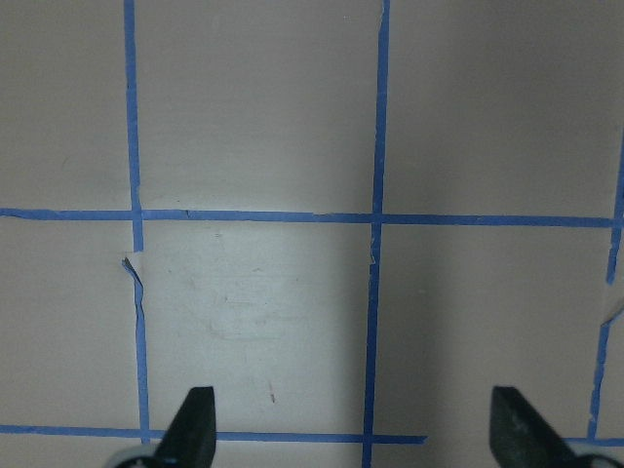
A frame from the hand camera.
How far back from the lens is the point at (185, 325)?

approximately 47.1cm

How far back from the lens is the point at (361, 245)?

approximately 45.7cm

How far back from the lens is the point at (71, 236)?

approximately 45.8cm

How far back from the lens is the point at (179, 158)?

approximately 44.6cm

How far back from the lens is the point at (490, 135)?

approximately 44.0cm

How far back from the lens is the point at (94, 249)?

approximately 46.0cm

